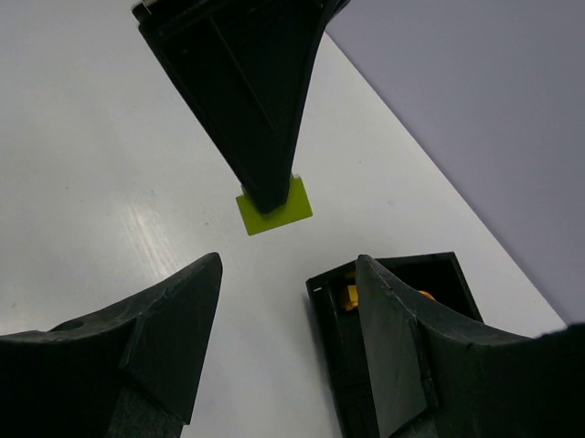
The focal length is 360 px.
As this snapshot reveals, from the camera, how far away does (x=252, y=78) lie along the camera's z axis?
0.14 metres

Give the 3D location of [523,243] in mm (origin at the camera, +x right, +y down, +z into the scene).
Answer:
(354, 41, 564)

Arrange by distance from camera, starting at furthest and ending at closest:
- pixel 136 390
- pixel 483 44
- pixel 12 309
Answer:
pixel 483 44 → pixel 12 309 → pixel 136 390

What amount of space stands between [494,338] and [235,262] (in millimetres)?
381

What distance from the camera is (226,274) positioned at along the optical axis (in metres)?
0.42

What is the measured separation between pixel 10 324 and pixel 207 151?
289 millimetres

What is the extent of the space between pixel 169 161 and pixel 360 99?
14.48 inches

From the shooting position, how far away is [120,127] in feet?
1.53

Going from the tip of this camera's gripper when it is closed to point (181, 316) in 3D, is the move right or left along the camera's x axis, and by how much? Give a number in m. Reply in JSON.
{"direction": "left", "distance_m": 0.029}

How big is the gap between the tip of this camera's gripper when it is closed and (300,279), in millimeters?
298

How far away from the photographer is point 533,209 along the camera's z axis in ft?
1.75

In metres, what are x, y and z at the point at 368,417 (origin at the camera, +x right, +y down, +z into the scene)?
(0.069, 0.199, 0.354)

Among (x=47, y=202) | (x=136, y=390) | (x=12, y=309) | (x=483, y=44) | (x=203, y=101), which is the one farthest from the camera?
(x=483, y=44)

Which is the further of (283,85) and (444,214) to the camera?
(444,214)

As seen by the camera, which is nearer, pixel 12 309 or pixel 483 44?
pixel 12 309

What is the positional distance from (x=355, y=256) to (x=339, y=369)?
6.25 inches

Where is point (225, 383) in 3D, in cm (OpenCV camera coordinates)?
(-7.5, 16.8, 35.9)

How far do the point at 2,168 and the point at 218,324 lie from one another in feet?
0.97

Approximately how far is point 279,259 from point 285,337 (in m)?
0.09

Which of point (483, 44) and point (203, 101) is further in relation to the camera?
point (483, 44)

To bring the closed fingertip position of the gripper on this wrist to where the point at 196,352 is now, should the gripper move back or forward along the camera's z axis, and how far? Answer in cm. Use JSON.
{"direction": "back", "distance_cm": 3.1}

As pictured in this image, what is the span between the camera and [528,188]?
20.84 inches

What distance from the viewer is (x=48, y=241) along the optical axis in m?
0.37

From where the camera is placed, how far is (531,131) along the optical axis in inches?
19.67

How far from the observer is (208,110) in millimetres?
140

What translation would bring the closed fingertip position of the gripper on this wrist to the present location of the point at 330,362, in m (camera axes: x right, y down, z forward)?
(0.037, 0.133, 0.223)

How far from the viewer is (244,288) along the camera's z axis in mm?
414
